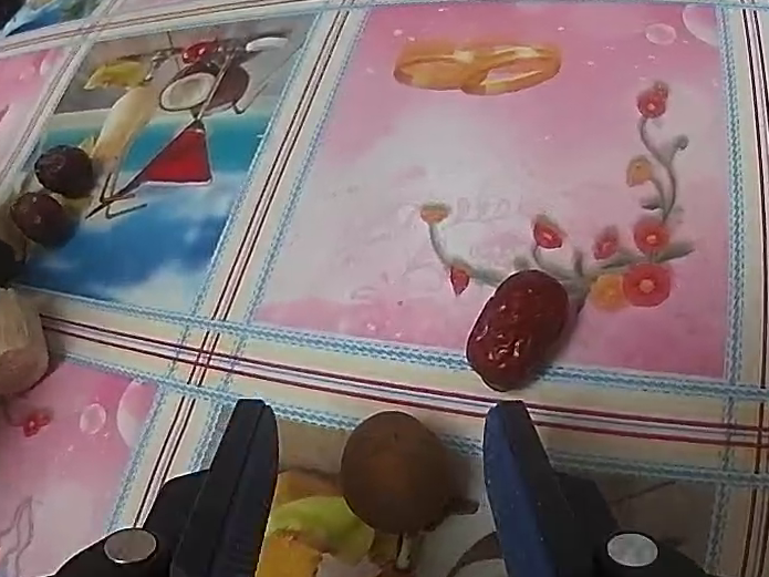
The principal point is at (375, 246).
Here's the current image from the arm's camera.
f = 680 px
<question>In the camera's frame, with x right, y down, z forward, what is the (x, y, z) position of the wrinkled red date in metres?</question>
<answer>0.031, 0.020, 0.143</answer>
